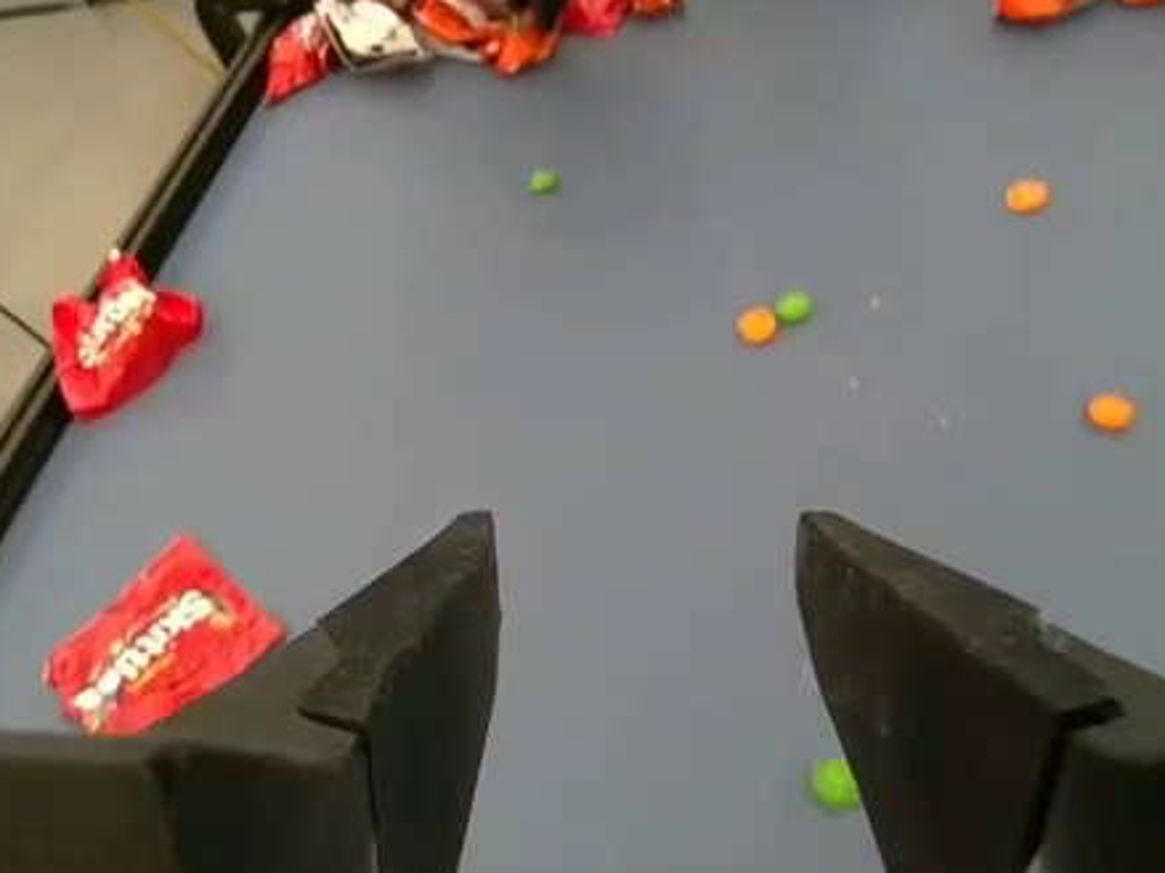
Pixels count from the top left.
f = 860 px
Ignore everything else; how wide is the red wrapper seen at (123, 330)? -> 6.7 centimetres
